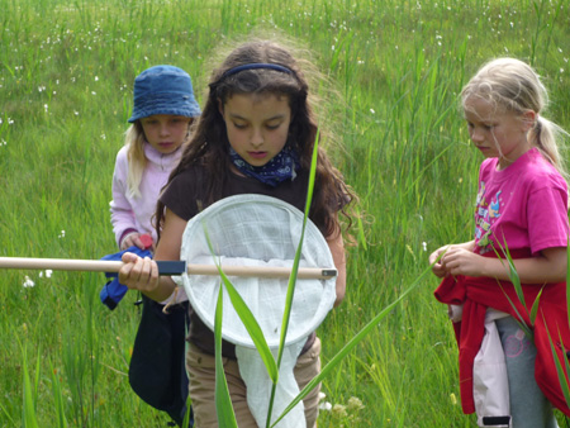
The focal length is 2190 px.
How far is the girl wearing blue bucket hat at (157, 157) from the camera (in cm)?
417.9
